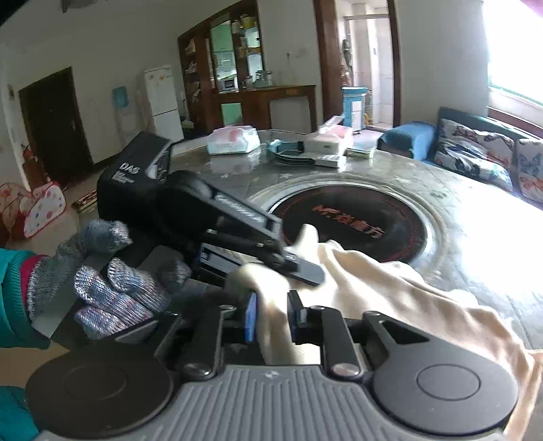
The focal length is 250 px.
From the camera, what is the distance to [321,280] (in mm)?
212

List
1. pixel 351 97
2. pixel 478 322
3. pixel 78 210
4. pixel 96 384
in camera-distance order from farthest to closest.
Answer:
1. pixel 351 97
2. pixel 78 210
3. pixel 478 322
4. pixel 96 384

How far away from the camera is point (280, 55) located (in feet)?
7.488

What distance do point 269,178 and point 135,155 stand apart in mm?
328

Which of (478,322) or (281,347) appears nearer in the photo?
(281,347)

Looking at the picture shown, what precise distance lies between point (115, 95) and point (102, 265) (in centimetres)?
479.2

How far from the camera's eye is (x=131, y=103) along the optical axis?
3.539 meters

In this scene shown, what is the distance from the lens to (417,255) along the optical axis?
0.875 ft

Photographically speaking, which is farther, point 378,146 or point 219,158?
point 378,146

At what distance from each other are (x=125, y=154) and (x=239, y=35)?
3640 mm

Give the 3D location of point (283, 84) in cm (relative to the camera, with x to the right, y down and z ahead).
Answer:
(12.7, -168.0, 244.9)

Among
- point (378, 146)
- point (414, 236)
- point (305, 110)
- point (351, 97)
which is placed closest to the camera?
point (414, 236)

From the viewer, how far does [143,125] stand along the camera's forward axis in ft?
12.365

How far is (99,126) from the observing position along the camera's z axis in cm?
336.5

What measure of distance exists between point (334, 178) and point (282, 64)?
2582 millimetres

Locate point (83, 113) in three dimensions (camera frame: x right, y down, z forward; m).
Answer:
(-3.262, -2.108, 3.054)

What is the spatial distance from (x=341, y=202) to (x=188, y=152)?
0.525 meters

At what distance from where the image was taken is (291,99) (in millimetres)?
2329

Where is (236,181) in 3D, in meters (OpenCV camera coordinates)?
(-0.070, -0.105, 0.479)

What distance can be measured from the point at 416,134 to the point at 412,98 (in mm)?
708

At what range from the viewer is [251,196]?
1.378 feet

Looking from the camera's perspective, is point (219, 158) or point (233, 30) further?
point (233, 30)

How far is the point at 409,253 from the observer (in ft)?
0.891
